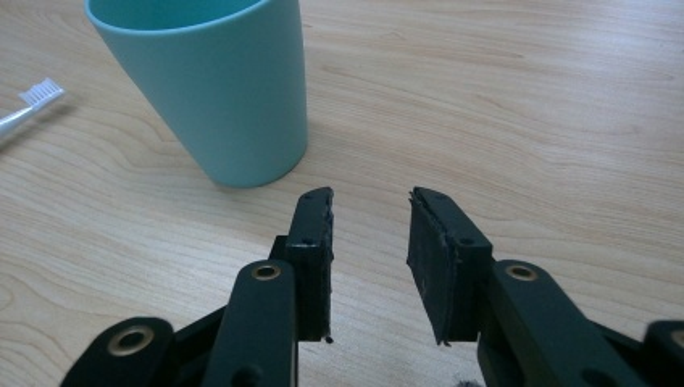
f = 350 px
Determine whether the cup at x=205, y=86 is located at a distance greater than 7 cm from the camera.
=> yes
i need the depth for the surface at x=487, y=370
Tell me briefly.
=> It's 7.1 cm away.
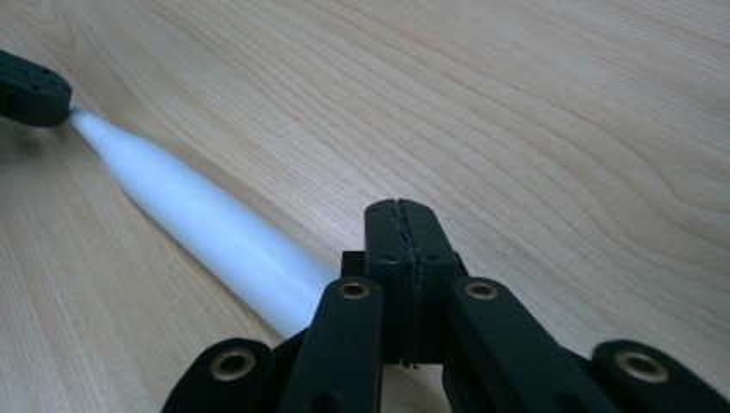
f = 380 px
Determine whether the handle at x=197, y=224 is located at a distance greater than 6.3 cm from the camera.
=> yes
i need the depth for the surface at x=295, y=81
Tell me briefly.
=> It's 19.2 cm away.
